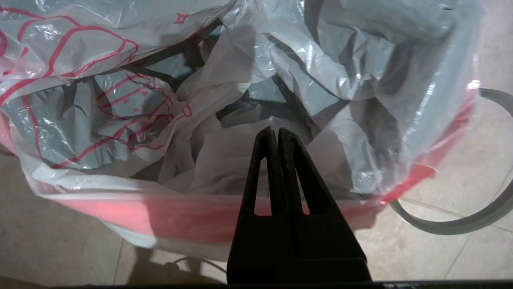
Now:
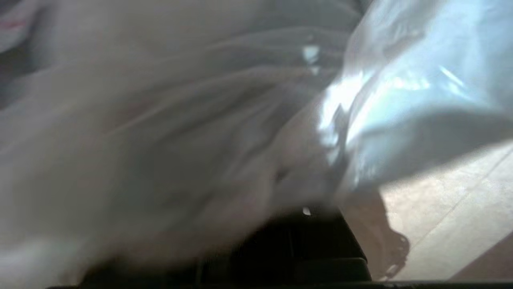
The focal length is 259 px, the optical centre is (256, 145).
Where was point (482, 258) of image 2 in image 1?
out of view
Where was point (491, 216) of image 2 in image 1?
out of view
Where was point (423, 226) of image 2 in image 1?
out of view
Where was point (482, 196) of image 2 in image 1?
out of view
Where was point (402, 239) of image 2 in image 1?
out of view
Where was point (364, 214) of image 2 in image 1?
out of view
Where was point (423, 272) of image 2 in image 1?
out of view
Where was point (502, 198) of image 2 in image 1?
out of view
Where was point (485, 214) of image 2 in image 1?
out of view
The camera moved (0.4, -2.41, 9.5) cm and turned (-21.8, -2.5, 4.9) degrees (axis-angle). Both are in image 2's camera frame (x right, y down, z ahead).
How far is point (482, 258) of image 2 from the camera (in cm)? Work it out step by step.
In image 1: out of view, so can't triangulate
Depth by eye: about 58.3 cm
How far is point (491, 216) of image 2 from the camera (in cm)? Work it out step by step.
In image 1: out of view, so can't triangulate
Depth by eye: about 49.4 cm
